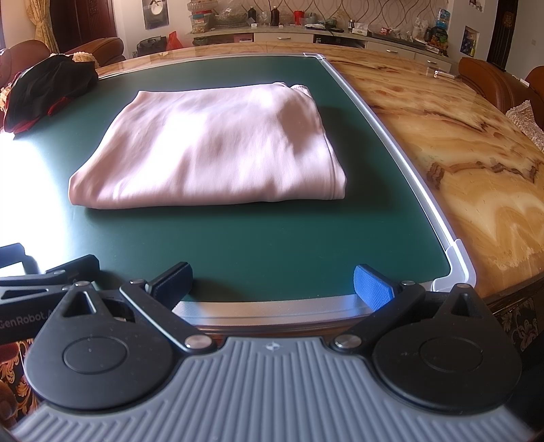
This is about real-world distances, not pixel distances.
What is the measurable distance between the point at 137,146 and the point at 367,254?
240 mm

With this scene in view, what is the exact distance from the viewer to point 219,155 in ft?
0.69

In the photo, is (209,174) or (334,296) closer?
(334,296)

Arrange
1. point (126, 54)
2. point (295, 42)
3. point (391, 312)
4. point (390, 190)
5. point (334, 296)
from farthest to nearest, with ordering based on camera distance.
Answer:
point (126, 54), point (295, 42), point (390, 190), point (334, 296), point (391, 312)

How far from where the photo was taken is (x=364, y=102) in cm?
35.8

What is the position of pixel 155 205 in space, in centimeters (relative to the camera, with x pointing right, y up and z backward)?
(-10.2, 0.4, -19.8)

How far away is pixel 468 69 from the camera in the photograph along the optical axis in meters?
1.11

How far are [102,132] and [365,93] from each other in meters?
0.46

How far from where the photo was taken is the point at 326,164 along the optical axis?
20.6 cm

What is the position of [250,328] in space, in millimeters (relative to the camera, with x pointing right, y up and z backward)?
(-15, -71, -139)

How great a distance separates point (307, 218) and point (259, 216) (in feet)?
0.13

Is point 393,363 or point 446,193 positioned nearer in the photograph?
point 393,363

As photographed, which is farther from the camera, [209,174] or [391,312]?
[209,174]

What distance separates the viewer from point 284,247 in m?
0.18

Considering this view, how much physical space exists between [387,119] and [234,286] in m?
0.34

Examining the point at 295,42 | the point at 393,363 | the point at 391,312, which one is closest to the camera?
the point at 393,363

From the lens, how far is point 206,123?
0.760 ft

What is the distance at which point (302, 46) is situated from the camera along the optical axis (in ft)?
2.25

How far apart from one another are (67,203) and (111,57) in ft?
5.27

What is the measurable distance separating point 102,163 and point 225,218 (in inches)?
5.65

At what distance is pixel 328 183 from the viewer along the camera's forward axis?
199 mm

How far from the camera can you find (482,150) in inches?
12.72

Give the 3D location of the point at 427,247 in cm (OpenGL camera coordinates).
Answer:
(12.9, -3.1, -18.5)
